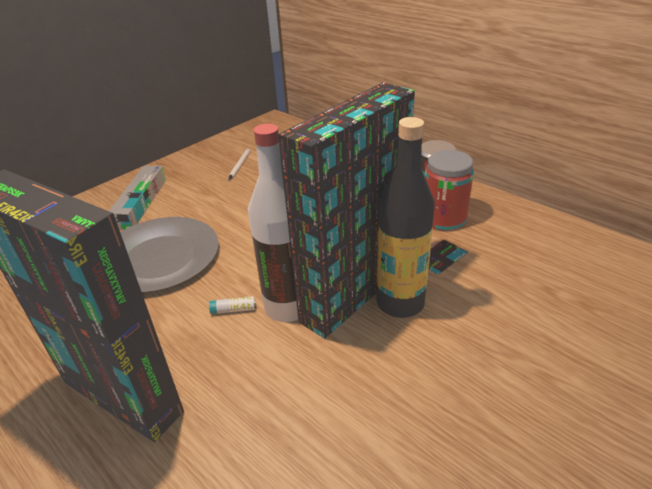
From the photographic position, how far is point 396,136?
2.249 feet

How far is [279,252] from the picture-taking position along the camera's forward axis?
69.8 cm

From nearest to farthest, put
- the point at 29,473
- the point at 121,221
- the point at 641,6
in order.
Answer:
the point at 29,473 → the point at 641,6 → the point at 121,221

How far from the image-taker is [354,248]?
71.4 cm

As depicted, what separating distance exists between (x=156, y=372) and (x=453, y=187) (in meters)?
0.569

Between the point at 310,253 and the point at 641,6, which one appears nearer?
the point at 310,253

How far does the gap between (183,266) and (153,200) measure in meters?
0.258

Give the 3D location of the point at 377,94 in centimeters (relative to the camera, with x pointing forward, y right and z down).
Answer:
(67.1, 6.8, -19.8)

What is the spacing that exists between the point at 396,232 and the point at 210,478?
37.9 cm

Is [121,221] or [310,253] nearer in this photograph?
[310,253]

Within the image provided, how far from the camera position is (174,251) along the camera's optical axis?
0.929 meters

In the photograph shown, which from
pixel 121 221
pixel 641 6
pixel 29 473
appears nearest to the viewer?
pixel 29 473

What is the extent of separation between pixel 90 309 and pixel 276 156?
282mm

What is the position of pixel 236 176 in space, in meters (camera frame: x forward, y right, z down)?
(1.147, -0.201, -0.153)

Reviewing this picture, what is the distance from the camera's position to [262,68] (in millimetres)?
1353

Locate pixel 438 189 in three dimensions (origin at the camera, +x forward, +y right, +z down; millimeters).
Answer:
(897, 199, -97)

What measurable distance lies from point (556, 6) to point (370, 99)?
1.511 ft

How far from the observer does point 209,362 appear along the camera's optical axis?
28.54 inches

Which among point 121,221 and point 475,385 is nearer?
point 475,385

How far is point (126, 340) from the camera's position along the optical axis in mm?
535

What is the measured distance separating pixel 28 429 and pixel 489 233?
0.781m

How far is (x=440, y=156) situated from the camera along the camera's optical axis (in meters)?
0.912

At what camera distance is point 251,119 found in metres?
1.394
